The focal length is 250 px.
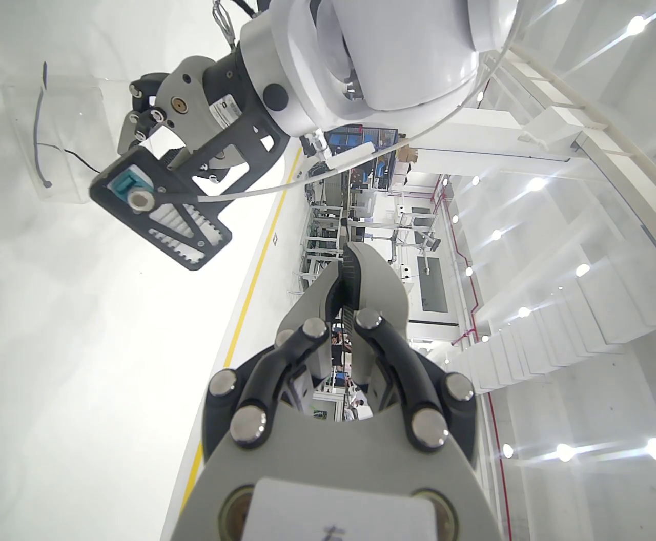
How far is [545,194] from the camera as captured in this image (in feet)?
13.862

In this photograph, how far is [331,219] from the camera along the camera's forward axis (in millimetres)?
4776

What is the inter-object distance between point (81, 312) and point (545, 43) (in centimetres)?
734.8

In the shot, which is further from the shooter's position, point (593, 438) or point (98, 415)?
point (593, 438)

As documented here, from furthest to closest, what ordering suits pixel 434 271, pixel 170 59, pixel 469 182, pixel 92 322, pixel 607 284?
pixel 434 271 > pixel 469 182 > pixel 607 284 > pixel 170 59 > pixel 92 322

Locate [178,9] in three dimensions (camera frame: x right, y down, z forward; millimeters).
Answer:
(-212, -336, 289)

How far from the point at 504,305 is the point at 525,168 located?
101.56 inches

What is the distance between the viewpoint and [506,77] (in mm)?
4908

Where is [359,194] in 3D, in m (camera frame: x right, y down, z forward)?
(0.439, -1.184, 4.421)

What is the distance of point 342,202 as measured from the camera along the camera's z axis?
4.299 meters

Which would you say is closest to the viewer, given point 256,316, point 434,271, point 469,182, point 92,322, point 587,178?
point 92,322

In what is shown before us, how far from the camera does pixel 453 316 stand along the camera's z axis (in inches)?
269.61

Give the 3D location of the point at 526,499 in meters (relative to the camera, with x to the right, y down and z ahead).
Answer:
(3.377, 4.260, 3.942)

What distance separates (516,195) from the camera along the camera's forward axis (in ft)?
16.180

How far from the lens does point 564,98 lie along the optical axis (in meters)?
3.702

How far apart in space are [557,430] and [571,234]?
3.094 metres

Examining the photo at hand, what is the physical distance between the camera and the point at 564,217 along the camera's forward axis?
12.449ft

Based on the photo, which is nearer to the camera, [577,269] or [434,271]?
[577,269]

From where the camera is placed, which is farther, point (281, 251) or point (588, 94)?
point (588, 94)

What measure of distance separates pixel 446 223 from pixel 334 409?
6311 millimetres

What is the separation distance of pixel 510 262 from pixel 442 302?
2.361 meters

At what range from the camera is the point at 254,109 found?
0.510ft

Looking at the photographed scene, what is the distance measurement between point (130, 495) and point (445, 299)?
7.582 metres
